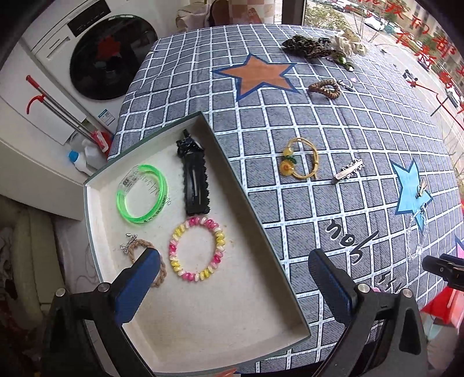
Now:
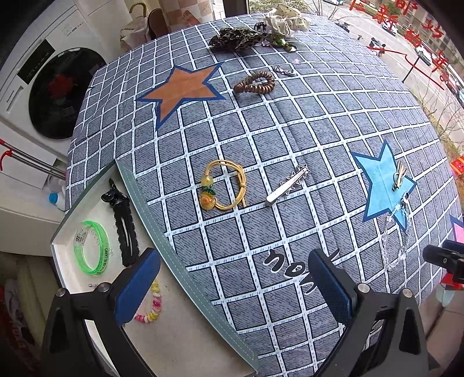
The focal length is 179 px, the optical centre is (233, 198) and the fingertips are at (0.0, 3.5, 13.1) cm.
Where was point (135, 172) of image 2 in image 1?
[213, 130]
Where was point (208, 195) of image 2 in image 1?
[290, 162]
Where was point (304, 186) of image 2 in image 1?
[358, 176]
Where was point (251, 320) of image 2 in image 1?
[306, 283]
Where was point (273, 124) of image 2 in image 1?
[338, 124]
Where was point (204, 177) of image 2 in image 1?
[286, 148]
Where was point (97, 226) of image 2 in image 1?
[157, 171]
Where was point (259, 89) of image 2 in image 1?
[329, 94]
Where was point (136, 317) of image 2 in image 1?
[184, 275]
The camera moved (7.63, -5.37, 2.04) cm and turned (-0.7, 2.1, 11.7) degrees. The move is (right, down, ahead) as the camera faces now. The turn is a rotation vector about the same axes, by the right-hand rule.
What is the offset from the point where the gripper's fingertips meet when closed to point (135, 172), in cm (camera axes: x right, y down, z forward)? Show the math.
Same point in image 1: (213, 130)
Lens distortion: too large to triangulate
Depth ≈ 21.6 cm
Right of the camera ≈ -13.5 cm
Down from the camera ≈ -3.5 cm
From the fingertips = (right, down, depth) - fingertips = (-13.5, -3.5, 21.6) - (0.0, 3.5, 13.1) = (-13.5, -7.0, 8.5) cm
Would closing now pinch that exact spot? no
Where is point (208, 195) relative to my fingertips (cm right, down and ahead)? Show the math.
Same point in image 1: (290, 162)
Lens distortion: small
With the camera's turn undone = (290, 162) rotated by (0.7, -2.1, -11.7) degrees = (274, 150)
Disparity in x = 274 - 208 = 66 px
Pixels from centre = 274 - 233 = 41 px
Depth = (focal length × move right - pixels from centre × move ahead) / disparity = (179 × 7.63 - 41 × 2.04) / 66 = (1365.77 - 83.64) / 66 = 1282.13 / 66 = 19.4 cm
Right of the camera = (x - centre x) × depth / focal length = (208 - 233) × 19.4 / 179 = -2.7 cm
Down from the camera = (y - centre y) × depth / focal length = (195 - 198) × 19.4 / 179 = -0.3 cm
From the fingertips = (right, down, depth) - fingertips = (-2.7, -0.3, 19.4) - (0.0, 3.5, 13.1) = (-2.7, -3.8, 6.3) cm
Would closing now pinch that exact spot? no
